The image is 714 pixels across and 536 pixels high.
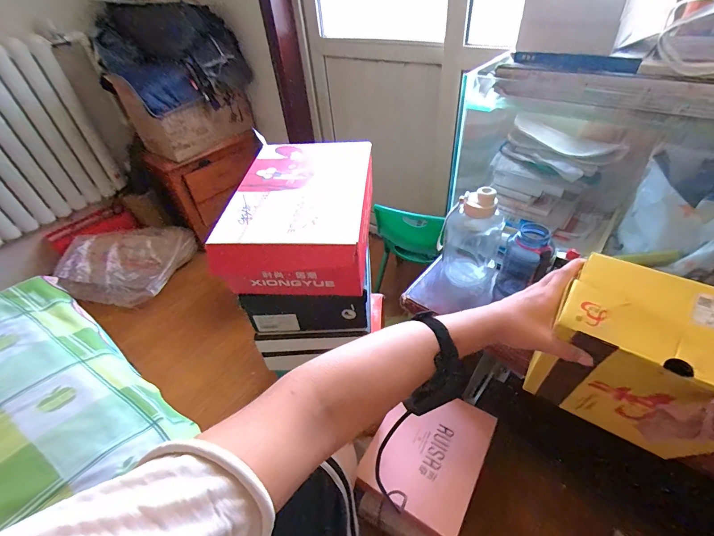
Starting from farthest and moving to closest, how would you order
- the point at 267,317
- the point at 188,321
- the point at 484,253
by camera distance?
the point at 188,321 > the point at 484,253 > the point at 267,317

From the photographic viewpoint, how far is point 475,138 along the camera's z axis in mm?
946

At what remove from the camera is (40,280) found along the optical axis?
98.5 centimetres

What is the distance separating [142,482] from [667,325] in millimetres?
482

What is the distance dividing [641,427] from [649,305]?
295 mm

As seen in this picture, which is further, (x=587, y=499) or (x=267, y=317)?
(x=587, y=499)

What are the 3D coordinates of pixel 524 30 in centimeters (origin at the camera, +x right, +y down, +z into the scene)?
(31.8, -45.2, 65.0)

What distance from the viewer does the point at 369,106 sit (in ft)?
4.773

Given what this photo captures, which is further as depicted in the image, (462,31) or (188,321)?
(188,321)

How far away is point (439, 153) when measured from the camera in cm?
139.2

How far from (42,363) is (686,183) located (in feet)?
4.849

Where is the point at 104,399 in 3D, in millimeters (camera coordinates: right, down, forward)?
(-552, 286, 747)

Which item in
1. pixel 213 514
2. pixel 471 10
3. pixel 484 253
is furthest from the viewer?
pixel 471 10

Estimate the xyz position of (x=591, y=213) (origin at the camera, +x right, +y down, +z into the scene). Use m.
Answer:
(0.653, -0.152, 0.950)

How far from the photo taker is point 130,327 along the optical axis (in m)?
1.444

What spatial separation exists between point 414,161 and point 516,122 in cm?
61.1

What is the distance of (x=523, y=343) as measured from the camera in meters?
0.427

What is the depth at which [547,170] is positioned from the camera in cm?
87.4

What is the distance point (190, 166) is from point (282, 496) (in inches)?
60.42

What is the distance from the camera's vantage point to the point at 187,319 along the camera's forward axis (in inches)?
56.76

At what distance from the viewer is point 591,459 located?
2.944 ft

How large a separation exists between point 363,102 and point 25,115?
121.8cm
